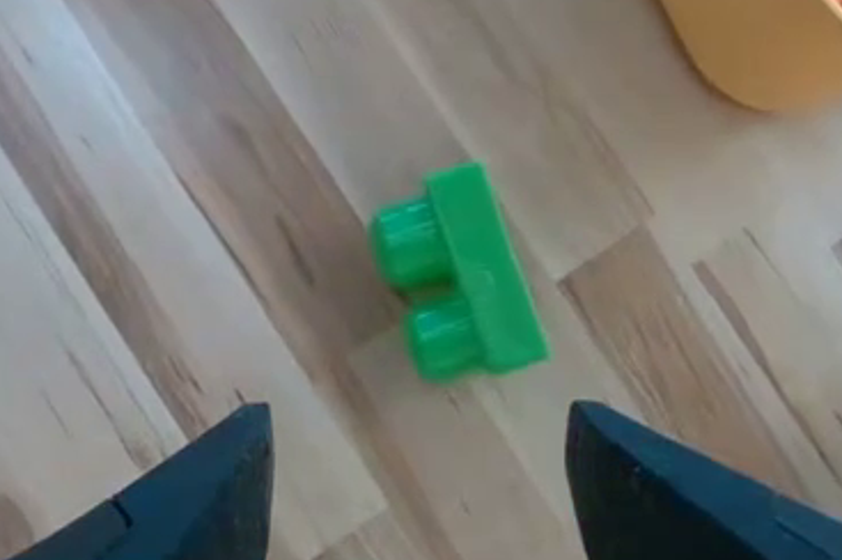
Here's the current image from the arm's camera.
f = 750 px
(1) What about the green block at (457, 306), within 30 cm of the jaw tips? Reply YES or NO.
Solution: YES
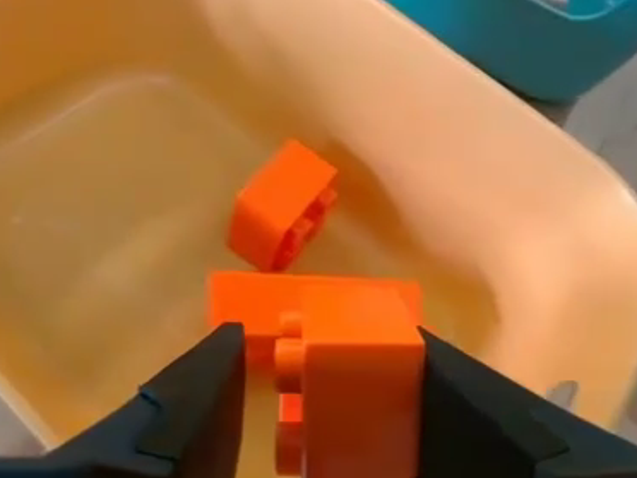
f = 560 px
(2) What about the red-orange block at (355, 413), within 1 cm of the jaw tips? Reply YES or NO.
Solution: NO
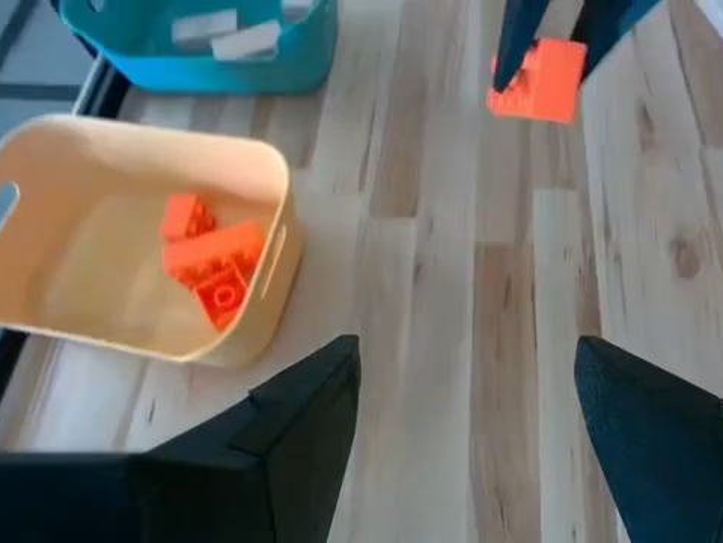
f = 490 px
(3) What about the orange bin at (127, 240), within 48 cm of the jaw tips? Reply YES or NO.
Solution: YES
